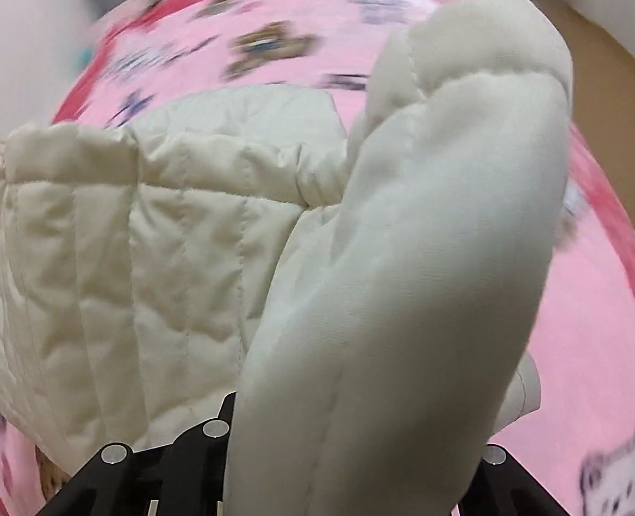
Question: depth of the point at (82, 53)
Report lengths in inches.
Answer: In camera coordinates, the point at (82, 53) has a depth of 42.2 in.

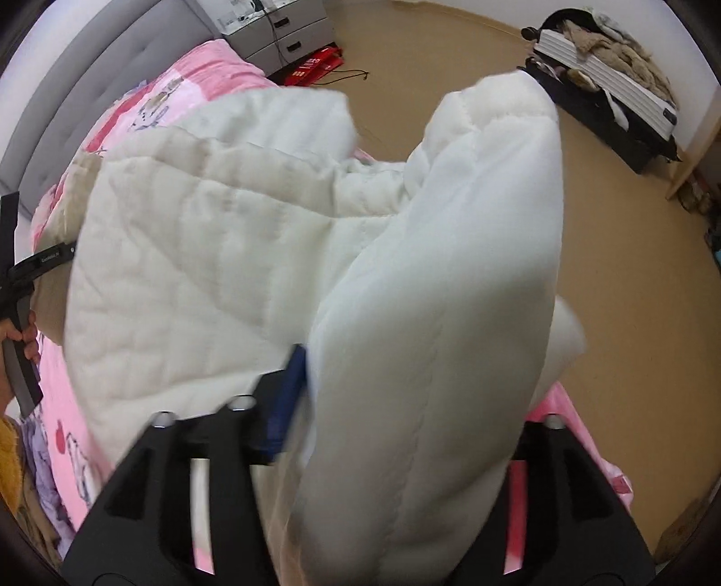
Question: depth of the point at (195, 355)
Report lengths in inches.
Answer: In camera coordinates, the point at (195, 355) has a depth of 4.3 in.

